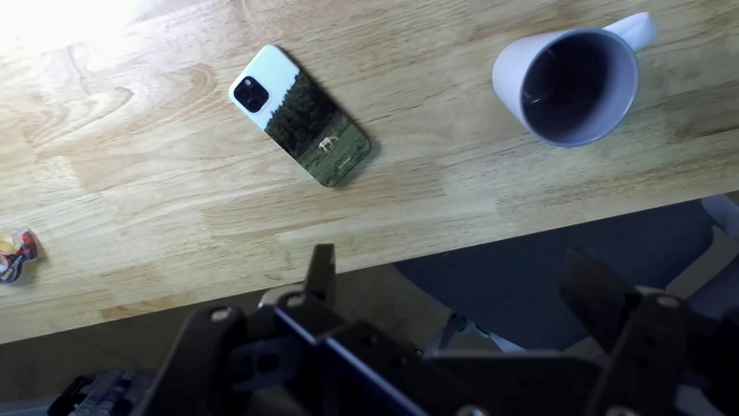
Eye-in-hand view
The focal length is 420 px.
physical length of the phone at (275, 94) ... 6 in.
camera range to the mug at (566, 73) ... 16 in.
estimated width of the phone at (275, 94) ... 3 in.
